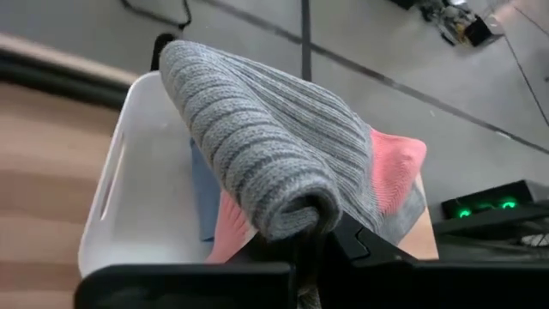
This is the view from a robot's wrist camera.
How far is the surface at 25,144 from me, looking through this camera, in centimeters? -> 19.7
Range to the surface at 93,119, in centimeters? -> 22.4
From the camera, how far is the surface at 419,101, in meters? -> 2.185
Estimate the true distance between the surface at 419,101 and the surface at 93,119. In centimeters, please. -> 236.2
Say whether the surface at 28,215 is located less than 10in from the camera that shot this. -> yes
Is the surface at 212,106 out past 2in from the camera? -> yes
